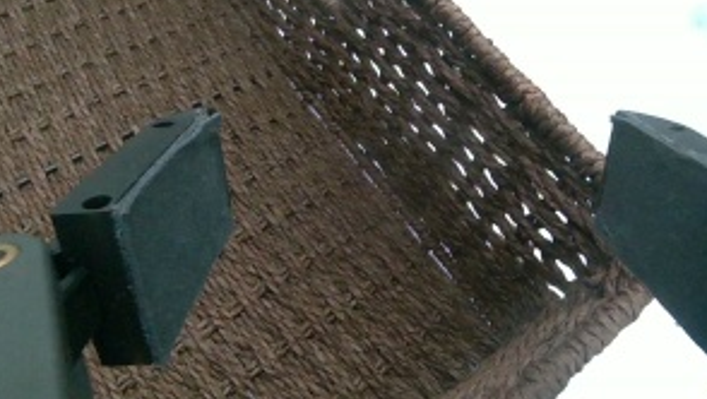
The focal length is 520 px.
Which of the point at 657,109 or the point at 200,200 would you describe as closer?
the point at 200,200

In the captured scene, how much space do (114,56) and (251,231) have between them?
0.13m

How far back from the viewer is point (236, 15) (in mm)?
301

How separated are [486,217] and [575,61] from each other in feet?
0.60

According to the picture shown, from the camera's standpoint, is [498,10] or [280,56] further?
[498,10]

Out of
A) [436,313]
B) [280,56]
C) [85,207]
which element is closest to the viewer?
[85,207]

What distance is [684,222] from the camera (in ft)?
0.27

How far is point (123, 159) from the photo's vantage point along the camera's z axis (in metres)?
0.08

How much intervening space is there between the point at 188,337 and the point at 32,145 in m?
0.12

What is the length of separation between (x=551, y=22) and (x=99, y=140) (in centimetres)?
27.9

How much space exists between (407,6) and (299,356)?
14.5 centimetres

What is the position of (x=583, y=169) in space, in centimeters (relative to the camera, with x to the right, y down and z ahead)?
(6.4, -0.8, 14.0)

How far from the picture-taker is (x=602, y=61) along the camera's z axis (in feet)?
1.06

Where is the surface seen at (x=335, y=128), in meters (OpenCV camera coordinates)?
(-0.009, -0.037, 0.271)

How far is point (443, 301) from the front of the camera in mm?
238

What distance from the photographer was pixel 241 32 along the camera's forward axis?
29.6 centimetres

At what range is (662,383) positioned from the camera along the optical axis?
0.23 meters

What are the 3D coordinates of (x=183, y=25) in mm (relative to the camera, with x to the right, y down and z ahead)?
(-94, -97, 295)

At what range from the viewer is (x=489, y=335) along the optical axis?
23.1cm

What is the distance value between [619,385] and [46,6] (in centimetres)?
34.9

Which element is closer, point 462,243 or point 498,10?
point 462,243

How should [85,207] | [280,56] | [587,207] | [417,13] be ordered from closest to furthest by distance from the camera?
1. [85,207]
2. [587,207]
3. [417,13]
4. [280,56]

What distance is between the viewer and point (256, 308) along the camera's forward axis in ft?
0.75
